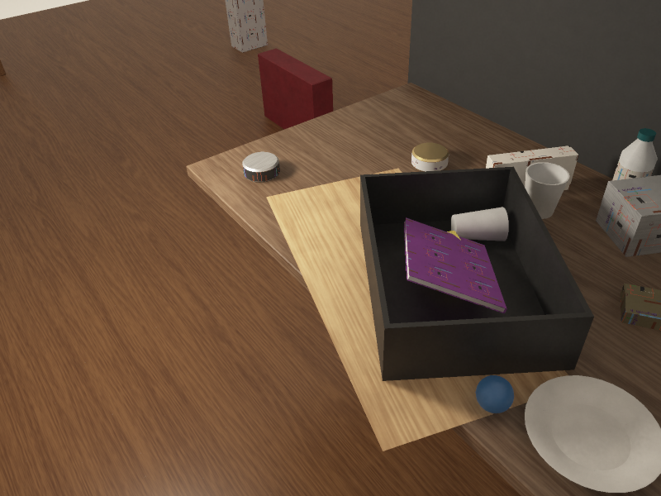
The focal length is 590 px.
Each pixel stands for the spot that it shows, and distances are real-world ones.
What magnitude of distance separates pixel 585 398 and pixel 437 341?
0.773 ft

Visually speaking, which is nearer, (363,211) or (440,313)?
(440,313)

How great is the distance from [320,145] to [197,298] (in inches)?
32.89

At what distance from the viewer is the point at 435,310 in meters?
1.01

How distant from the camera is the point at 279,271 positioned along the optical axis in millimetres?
2127

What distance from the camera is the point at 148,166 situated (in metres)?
2.71

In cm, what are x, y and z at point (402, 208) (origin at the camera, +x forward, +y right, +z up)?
(118.3, 14.6, 7.9)

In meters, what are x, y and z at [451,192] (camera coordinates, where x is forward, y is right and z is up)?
(1.163, 0.240, 0.111)

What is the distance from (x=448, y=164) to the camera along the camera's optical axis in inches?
54.22

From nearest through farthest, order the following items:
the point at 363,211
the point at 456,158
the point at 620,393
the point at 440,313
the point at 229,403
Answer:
the point at 620,393, the point at 440,313, the point at 363,211, the point at 456,158, the point at 229,403

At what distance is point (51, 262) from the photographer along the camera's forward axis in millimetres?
2206

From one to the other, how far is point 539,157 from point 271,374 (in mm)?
1002

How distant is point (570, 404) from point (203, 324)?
1.33 metres

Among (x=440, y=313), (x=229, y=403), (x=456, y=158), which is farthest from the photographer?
(x=229, y=403)

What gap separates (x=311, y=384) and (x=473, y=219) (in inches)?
33.12

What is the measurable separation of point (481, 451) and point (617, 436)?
0.621ft

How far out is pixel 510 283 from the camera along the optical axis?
1.06m

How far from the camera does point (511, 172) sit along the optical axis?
112.8 centimetres

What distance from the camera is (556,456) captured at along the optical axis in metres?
0.79

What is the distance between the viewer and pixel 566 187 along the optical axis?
127.8cm

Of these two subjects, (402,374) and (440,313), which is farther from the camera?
(440,313)

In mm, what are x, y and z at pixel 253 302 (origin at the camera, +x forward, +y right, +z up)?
(2011, -265, -186)

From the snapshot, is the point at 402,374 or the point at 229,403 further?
the point at 229,403
